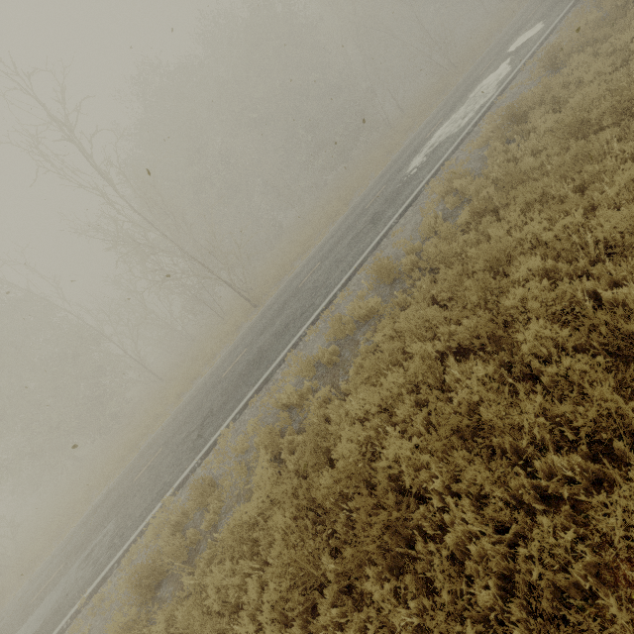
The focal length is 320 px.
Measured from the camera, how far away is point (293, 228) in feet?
105

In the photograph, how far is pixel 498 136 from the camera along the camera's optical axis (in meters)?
8.95

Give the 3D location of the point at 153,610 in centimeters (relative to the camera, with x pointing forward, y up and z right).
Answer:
(620, -574, -321)

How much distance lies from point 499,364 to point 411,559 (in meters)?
2.65

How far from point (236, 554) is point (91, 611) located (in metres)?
6.33

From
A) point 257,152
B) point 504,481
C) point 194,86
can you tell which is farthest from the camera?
point 257,152

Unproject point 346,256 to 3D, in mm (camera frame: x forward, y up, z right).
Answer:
(12125, 2330, 1118)

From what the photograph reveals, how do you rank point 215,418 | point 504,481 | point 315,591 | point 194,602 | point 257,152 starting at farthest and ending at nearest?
point 257,152
point 215,418
point 194,602
point 315,591
point 504,481

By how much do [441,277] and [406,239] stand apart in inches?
138

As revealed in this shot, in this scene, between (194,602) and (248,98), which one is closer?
(194,602)

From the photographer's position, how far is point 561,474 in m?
3.02

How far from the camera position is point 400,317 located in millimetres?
6078

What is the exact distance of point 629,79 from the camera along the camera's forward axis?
20.8 feet

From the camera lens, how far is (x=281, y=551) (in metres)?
4.39

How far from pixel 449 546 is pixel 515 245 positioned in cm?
483

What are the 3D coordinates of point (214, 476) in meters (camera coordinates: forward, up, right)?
(8.16, -4.12, -2.64)

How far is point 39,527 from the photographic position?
68.2 feet

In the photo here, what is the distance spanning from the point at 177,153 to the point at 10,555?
32466 millimetres

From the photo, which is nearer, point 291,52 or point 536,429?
point 536,429

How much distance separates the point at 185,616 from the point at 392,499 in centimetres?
396

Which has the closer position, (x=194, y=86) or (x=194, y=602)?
(x=194, y=602)

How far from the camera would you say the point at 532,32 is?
48.6 feet

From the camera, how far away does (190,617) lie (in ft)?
15.3
